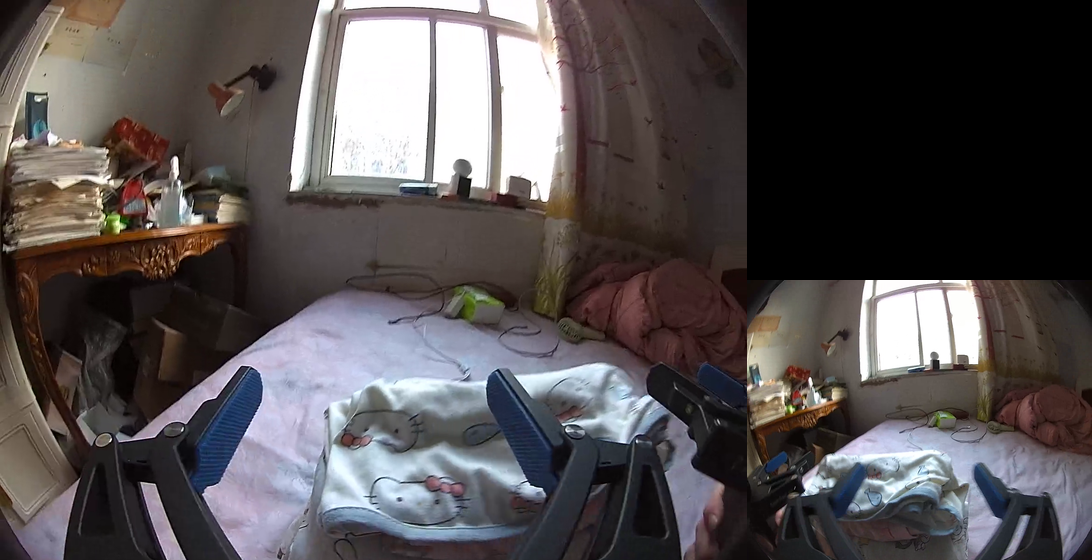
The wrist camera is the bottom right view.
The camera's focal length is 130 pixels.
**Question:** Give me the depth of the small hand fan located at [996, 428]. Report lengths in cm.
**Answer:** 63.8 cm

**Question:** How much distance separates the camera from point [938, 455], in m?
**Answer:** 0.180 m

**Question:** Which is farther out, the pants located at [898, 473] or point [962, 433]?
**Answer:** Point [962, 433]

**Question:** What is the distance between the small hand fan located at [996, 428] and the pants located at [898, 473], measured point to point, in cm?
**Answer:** 66.3 cm

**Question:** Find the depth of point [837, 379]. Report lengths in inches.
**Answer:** 41.5 in

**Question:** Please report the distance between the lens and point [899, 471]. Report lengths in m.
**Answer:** 0.156 m

